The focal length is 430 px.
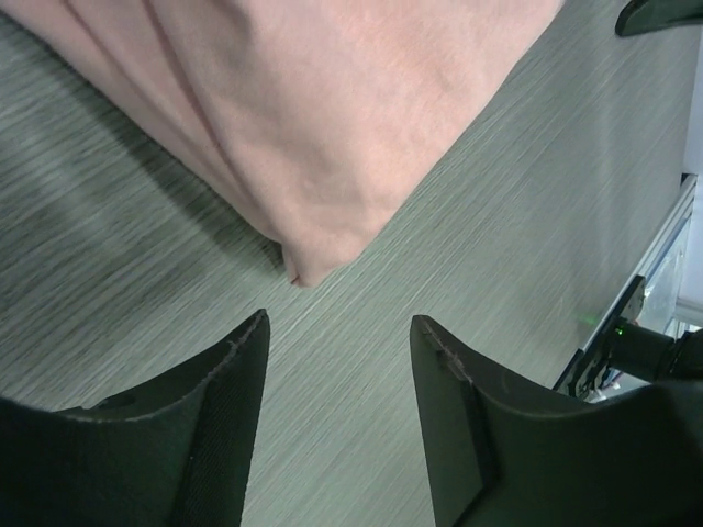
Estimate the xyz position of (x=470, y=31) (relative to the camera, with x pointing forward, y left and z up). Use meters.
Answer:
(0.158, -0.044, 0.087)

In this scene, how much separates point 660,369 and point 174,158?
56.5cm

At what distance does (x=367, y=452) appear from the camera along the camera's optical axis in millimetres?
271

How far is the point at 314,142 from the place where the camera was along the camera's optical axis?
12.4 cm

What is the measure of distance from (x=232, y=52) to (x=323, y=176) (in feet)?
0.150

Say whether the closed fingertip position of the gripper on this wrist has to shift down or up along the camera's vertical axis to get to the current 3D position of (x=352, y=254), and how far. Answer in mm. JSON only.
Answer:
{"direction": "up", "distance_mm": 23}

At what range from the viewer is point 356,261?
21.8 centimetres

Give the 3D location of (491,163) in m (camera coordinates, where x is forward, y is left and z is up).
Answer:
(0.273, -0.088, 0.065)

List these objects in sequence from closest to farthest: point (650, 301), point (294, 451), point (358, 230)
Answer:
point (358, 230) < point (294, 451) < point (650, 301)

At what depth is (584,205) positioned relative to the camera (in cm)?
39.3

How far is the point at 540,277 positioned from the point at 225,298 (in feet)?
0.956

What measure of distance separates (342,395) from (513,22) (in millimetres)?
197

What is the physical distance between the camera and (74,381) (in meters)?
0.144

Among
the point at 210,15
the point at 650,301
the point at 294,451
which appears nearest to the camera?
the point at 210,15

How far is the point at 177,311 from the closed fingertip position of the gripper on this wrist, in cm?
6.4

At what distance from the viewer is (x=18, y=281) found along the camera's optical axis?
126 mm

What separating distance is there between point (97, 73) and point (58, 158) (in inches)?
1.20

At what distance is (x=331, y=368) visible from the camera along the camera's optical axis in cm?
22.7

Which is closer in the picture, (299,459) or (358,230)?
(358,230)

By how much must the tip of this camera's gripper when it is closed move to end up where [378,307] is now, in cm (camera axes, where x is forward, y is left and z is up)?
(8.9, -1.8, -0.5)

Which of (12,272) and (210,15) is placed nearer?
(210,15)

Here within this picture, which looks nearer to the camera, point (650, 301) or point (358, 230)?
point (358, 230)

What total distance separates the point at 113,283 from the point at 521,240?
280 mm

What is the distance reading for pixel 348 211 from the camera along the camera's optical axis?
0.152 meters

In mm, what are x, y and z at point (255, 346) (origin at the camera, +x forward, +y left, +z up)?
(124, 28, -23)

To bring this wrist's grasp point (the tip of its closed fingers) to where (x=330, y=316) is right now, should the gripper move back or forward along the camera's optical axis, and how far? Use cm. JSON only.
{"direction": "forward", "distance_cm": 6.6}

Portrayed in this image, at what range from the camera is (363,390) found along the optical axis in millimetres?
250
